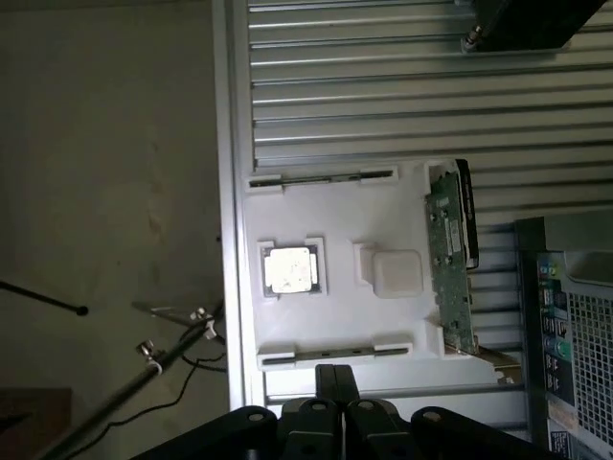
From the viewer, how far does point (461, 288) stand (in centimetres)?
30.1

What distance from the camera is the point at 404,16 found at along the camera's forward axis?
38.4 centimetres

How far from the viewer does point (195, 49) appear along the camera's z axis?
128.5cm

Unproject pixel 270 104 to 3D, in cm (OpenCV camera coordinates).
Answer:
(-3.6, -13.3, 38.7)

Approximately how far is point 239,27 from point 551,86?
329mm

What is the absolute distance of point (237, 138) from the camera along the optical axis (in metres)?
0.389

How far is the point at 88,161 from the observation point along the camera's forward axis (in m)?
1.293

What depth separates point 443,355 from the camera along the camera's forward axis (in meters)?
0.333

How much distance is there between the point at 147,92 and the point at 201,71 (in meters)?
0.201

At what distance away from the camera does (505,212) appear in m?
0.381

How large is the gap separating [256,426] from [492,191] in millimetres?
364

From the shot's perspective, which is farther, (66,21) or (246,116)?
(66,21)

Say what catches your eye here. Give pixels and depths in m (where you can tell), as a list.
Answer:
- white block (395, 271): 0.227 m
- green card (449, 267): 0.319 m
- ram (330, 357)
- silver processor chip (289, 267): 0.357 m
- computer case (564, 335): 0.322 m
- white tray (334, 220): 0.370 m

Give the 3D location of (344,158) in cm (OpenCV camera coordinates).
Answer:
(3.9, -7.7, 38.3)

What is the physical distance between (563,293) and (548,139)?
6.46 inches

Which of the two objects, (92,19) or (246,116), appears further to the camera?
(92,19)

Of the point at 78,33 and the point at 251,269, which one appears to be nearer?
the point at 251,269

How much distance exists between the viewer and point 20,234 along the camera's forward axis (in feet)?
4.208
